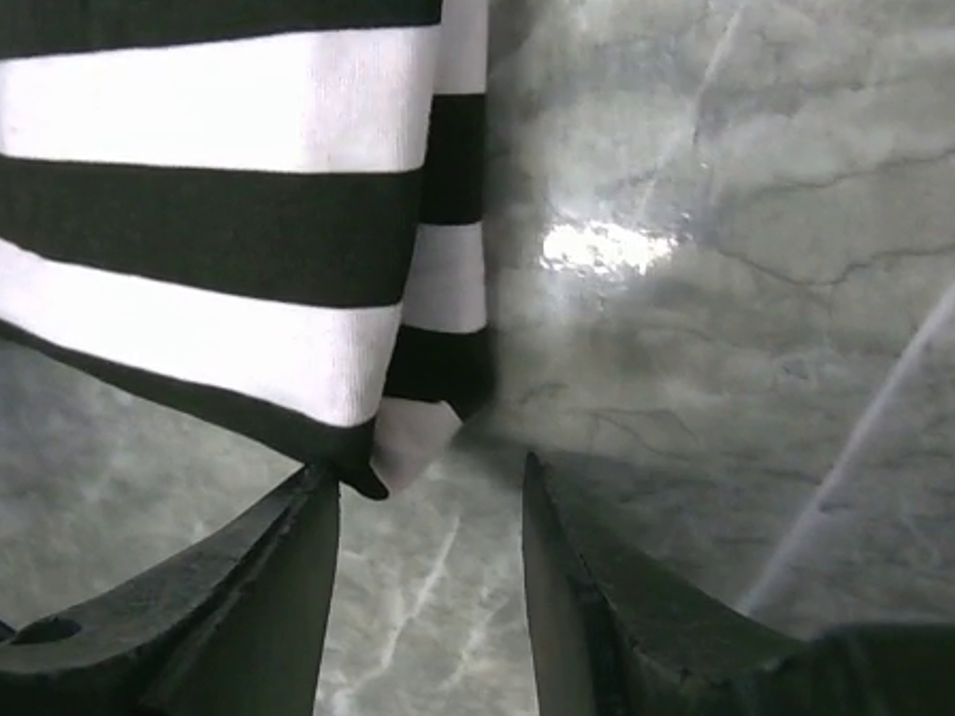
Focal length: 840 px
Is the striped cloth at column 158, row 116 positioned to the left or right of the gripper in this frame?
Left.
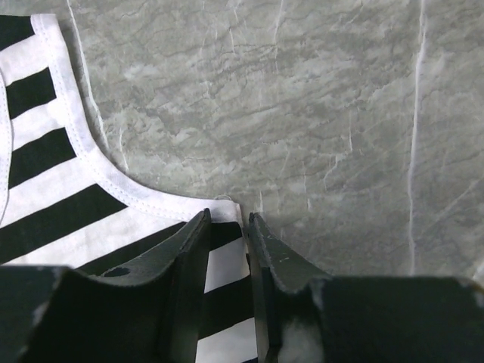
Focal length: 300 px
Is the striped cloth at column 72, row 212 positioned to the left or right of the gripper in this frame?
Left.
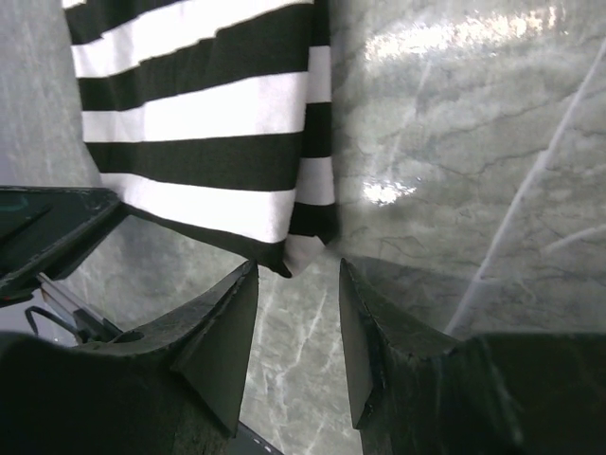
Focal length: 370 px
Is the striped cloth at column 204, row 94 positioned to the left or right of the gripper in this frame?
Left.
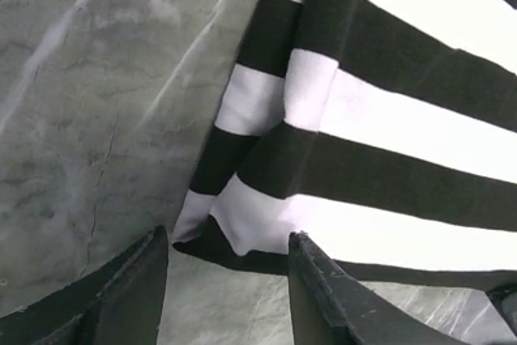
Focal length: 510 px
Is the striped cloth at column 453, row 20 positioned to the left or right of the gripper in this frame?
Right.
